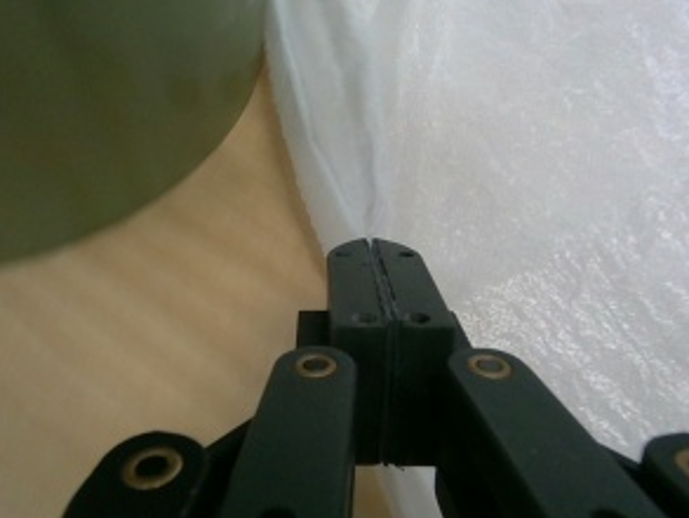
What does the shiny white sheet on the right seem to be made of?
It seems to be made of thin, crinkly plastic.
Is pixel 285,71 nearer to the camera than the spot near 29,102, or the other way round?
spot near 29,102
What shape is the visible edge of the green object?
Its visible edge is a smooth, rounded curve.
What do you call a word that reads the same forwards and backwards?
A palindrome
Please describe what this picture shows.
A black gripper with its jaws closed is at the edge of a wrinkled, whitish sheet on a light wood-look surface, with part of a rounded green object at the upper left.
